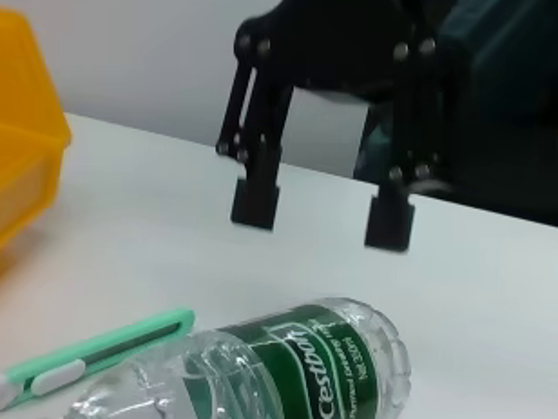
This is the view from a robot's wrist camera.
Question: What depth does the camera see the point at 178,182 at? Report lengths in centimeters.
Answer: 73.0 cm

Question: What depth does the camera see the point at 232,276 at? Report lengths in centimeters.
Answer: 60.4 cm

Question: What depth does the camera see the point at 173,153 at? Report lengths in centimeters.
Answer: 78.7 cm

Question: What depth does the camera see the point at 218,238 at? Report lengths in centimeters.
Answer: 65.0 cm

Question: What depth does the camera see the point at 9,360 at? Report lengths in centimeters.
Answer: 47.5 cm

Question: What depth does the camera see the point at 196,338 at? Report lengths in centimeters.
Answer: 40.0 cm

